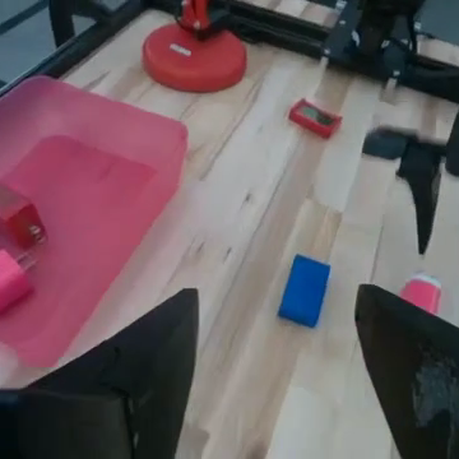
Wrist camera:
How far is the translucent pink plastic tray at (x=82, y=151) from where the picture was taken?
47.2 cm
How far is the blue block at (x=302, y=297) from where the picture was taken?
37.2 cm
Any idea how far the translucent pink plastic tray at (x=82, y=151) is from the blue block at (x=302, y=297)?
30.0 cm
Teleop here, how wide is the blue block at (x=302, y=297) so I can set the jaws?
3.5 cm
